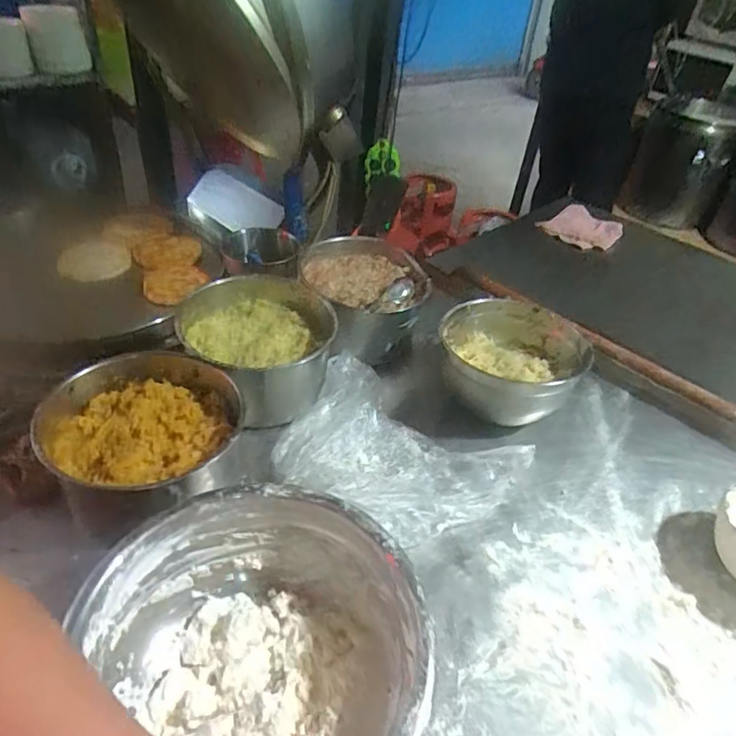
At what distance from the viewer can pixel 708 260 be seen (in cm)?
133.0

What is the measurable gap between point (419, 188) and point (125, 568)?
145.0 centimetres

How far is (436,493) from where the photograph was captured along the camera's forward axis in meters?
0.700

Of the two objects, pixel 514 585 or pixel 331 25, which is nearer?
pixel 514 585

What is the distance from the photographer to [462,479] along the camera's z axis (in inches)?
28.57

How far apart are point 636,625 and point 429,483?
0.269m

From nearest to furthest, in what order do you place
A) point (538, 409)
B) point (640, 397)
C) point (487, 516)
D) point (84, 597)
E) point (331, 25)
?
point (84, 597)
point (487, 516)
point (538, 409)
point (640, 397)
point (331, 25)

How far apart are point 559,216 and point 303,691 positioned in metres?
1.139

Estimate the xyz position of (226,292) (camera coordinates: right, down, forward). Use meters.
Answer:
(-0.211, -0.112, 0.841)

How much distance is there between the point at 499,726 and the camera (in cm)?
51.7

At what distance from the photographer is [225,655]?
51.3 centimetres

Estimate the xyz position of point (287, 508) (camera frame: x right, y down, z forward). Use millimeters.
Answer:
(-78, 137, 550)

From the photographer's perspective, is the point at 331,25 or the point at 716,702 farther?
the point at 331,25

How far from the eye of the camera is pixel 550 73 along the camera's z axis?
206.2cm

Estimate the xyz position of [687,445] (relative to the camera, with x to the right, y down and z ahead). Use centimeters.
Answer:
(46.6, 11.3, 82.4)

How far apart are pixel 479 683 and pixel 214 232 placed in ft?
3.400

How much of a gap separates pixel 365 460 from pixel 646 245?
960mm

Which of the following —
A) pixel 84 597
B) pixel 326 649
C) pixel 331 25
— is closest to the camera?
pixel 84 597

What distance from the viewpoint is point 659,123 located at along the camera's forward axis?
206.4 cm

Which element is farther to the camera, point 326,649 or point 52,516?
point 52,516

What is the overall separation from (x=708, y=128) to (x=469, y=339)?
1.808 metres

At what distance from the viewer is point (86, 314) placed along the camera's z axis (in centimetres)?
106.1

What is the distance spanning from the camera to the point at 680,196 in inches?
86.44
